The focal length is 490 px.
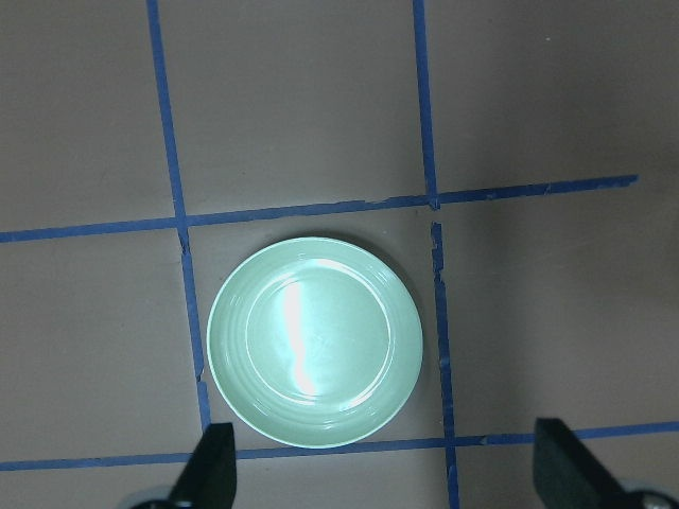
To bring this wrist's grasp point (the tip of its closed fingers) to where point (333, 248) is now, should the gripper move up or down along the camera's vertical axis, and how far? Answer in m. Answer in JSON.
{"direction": "up", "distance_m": 0.065}

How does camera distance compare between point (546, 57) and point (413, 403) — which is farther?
point (413, 403)

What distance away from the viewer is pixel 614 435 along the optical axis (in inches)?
19.02

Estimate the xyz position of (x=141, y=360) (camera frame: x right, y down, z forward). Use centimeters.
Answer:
(-20.3, 10.5, 49.7)

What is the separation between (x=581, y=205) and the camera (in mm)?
459

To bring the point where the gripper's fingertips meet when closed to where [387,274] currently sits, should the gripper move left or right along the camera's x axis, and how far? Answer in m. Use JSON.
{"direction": "right", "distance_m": 0.031}

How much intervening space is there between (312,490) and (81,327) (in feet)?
0.945

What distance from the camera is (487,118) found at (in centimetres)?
45.4

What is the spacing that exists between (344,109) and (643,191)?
287mm

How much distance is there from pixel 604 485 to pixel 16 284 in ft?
1.787

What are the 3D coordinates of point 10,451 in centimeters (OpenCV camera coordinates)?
(-35.1, 20.6, 51.6)

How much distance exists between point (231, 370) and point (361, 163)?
0.775ft

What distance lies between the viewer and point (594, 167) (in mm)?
454

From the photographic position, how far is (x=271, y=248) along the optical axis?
18.18 inches

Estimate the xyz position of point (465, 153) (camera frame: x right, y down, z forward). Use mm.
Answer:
(114, -96, 458)

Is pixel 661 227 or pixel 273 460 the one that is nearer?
pixel 661 227

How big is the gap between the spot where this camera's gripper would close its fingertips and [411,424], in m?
0.354

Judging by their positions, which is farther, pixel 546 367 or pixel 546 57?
pixel 546 367

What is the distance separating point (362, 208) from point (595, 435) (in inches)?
12.62

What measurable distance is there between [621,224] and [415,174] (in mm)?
198

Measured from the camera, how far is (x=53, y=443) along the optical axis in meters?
0.513

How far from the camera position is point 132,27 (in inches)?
18.05

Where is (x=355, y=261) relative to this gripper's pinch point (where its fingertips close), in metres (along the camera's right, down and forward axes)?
(0.001, -0.053, 0.307)

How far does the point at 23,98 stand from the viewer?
0.471m

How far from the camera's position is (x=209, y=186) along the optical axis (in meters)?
0.473
